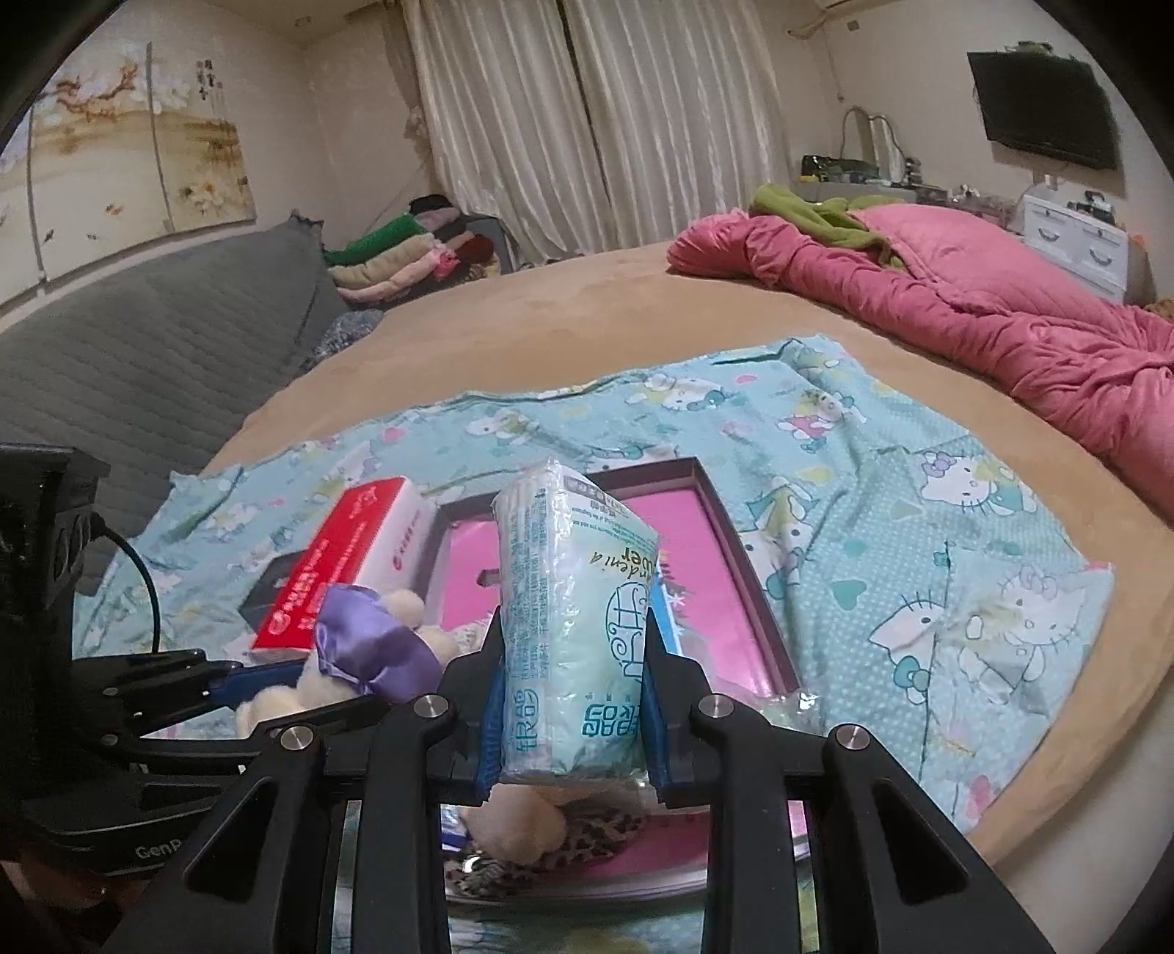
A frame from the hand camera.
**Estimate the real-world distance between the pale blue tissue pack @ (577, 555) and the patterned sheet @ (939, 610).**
~27.4 cm

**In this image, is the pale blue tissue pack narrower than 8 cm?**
Yes

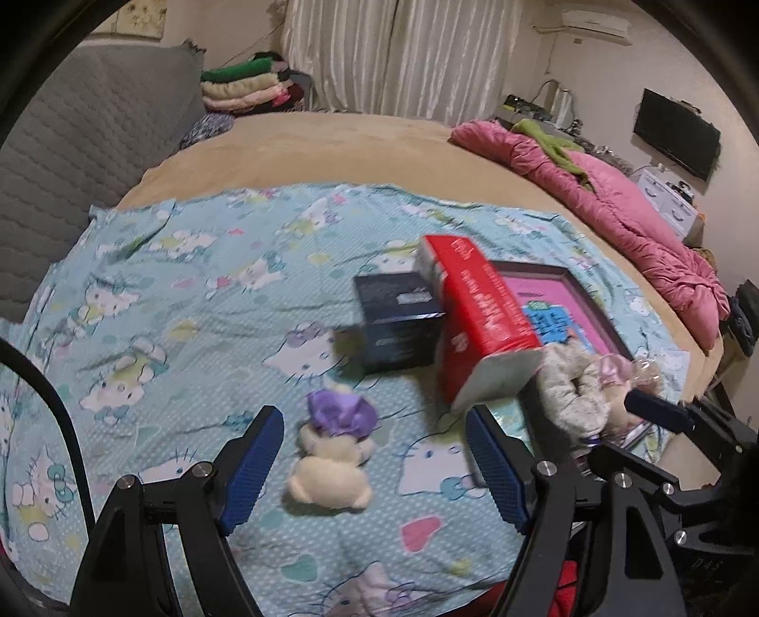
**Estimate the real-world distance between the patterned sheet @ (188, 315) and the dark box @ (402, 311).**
~24.8 cm

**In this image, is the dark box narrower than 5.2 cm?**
No

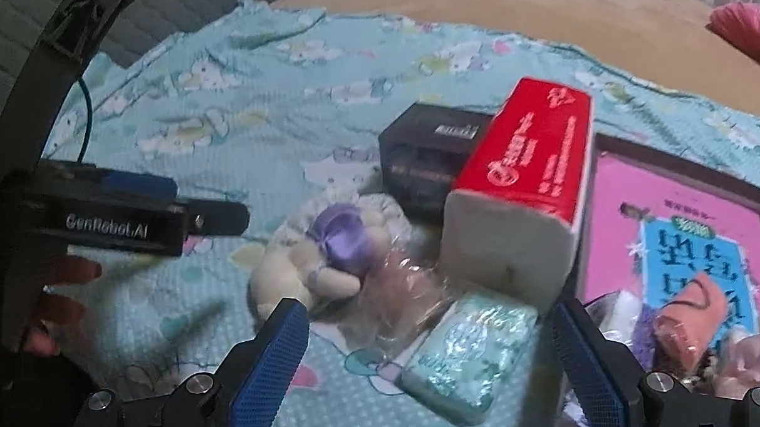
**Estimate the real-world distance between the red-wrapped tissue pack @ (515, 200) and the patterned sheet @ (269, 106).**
~35.0 cm

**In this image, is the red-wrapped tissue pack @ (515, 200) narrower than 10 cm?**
Yes

